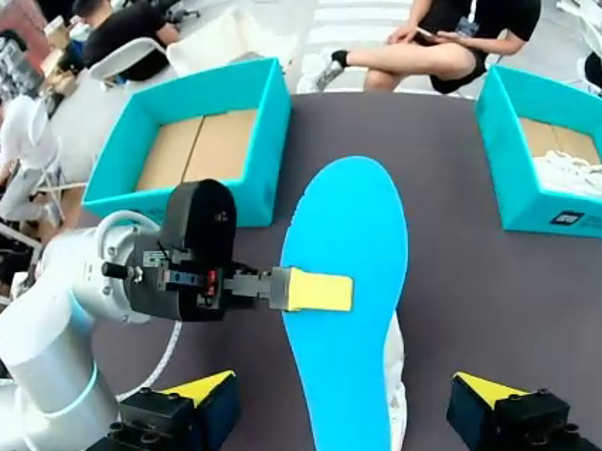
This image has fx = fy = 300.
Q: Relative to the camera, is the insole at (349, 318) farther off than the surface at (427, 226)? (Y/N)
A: N
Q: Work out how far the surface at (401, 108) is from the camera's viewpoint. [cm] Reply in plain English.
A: The camera sees the surface at (401, 108) at a depth of 58.3 cm.
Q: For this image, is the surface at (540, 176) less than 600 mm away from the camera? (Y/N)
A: Y
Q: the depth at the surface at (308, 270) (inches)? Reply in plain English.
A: In this image, the depth of the surface at (308, 270) is roughly 8.0 in.
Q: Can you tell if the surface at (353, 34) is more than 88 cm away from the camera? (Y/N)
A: Y
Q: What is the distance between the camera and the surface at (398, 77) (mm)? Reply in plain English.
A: The camera sees the surface at (398, 77) at a depth of 943 mm.
